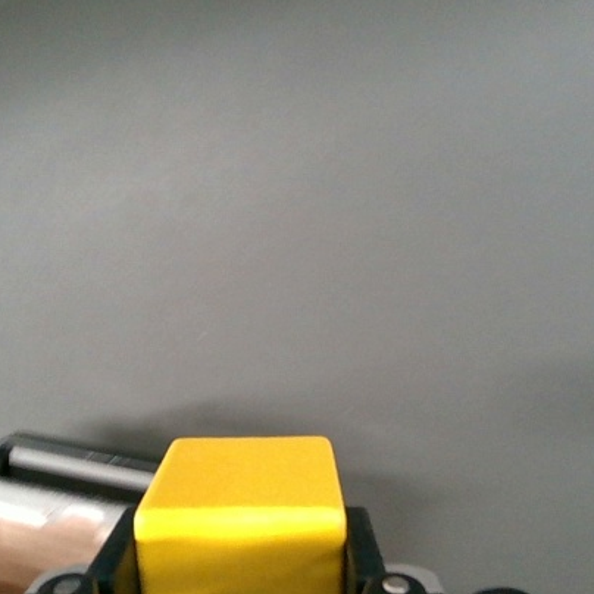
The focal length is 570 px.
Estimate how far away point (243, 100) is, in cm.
46.4
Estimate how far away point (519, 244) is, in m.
0.45
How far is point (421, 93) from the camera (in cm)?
43.6
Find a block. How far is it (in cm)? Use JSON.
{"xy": [238, 555], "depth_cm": 13.1}
